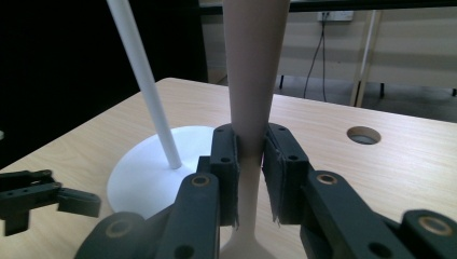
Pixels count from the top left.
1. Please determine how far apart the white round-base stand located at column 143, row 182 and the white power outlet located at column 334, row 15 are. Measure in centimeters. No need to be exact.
128
